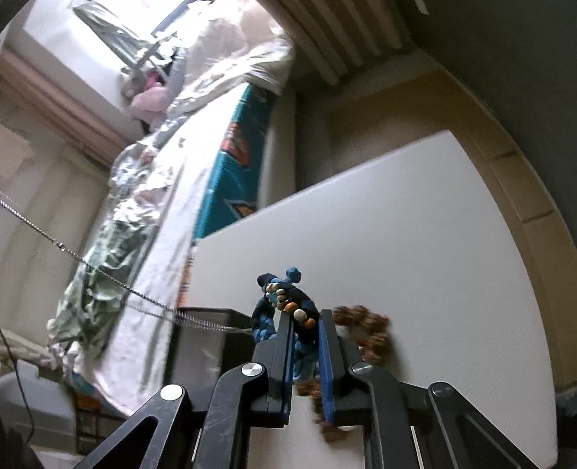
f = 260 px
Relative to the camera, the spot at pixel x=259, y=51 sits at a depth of 108.5 cm.
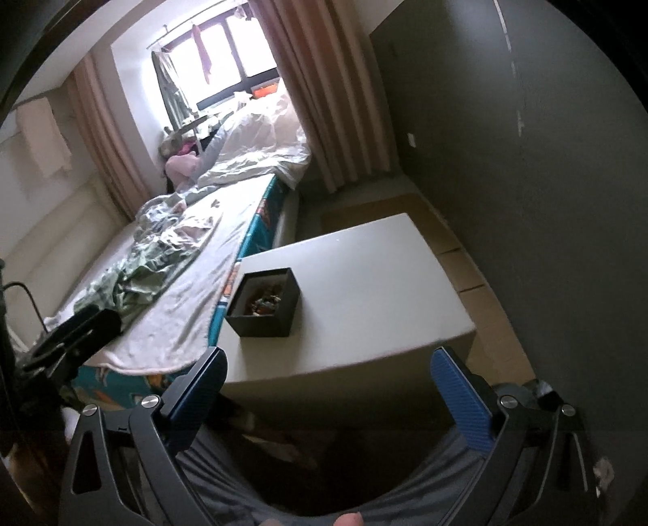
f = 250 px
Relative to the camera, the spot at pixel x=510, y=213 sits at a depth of 58.8 cm.
